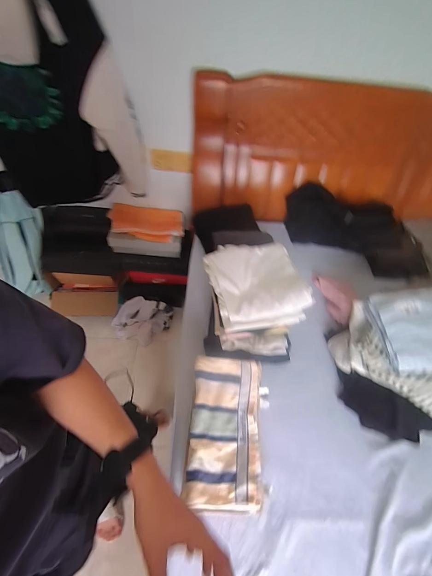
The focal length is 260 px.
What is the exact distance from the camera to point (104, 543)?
959 millimetres

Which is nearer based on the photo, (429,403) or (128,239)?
(429,403)

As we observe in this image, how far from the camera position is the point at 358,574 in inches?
21.85

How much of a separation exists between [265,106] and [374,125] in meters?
0.399

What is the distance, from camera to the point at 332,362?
0.797 metres

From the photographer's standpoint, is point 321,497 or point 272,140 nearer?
point 321,497

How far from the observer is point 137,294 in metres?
1.491

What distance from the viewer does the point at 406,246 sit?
0.988 metres

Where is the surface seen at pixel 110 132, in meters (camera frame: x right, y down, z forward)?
(-0.328, -0.485, 0.803)

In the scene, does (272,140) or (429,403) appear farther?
(272,140)

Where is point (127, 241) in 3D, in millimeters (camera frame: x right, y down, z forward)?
(-411, -217, 1195)

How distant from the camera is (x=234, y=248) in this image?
0.776m

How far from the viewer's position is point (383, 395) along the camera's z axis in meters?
0.709

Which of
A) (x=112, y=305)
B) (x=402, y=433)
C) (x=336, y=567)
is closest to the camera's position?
(x=336, y=567)

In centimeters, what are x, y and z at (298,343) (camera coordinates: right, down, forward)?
(26.0, 17.4, 81.4)

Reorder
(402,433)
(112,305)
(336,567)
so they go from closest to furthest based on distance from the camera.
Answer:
(336,567) < (402,433) < (112,305)

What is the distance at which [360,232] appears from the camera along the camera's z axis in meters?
0.985

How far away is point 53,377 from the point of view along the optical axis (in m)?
0.284

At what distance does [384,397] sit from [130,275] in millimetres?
1222

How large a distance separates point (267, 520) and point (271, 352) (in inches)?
14.94

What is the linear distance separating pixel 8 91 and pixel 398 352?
1.419 metres

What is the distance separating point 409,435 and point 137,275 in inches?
51.09

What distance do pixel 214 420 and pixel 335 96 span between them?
1.023 m
